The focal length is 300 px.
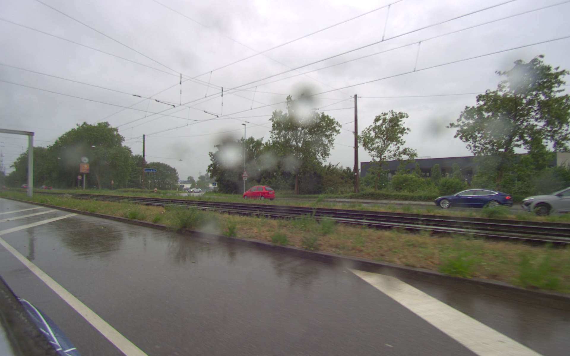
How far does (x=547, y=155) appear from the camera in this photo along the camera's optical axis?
30.9 meters

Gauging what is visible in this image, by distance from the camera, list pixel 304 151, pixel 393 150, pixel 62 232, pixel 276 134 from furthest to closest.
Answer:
pixel 276 134, pixel 304 151, pixel 393 150, pixel 62 232

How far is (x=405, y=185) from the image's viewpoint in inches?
1523

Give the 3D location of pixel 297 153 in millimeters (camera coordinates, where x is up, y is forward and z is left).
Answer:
(2860, 37233, -2101)

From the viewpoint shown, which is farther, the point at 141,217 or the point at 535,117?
the point at 535,117

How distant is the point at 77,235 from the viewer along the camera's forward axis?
8.84 metres

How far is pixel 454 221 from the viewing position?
37.4 feet

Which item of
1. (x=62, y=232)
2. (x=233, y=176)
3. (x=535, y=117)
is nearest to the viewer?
(x=62, y=232)

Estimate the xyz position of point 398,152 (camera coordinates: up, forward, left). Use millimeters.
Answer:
(2520, 30851, -12258)

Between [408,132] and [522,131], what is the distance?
10144mm

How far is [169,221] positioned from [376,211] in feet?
30.8

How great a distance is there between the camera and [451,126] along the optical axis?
84.6 ft

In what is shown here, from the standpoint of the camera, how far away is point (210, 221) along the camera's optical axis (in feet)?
28.1

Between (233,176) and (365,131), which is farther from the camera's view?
(233,176)

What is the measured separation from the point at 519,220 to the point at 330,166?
35.1m

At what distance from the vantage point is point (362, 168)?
32.9 metres

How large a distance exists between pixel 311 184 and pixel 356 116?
12.2m

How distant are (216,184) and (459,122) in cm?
5392

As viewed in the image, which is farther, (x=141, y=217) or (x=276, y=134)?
(x=276, y=134)

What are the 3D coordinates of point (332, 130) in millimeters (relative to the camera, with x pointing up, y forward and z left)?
(6161, 39959, -7027)

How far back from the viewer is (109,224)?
11.2 metres

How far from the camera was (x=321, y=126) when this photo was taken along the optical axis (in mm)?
38387

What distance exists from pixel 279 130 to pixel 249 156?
18262mm
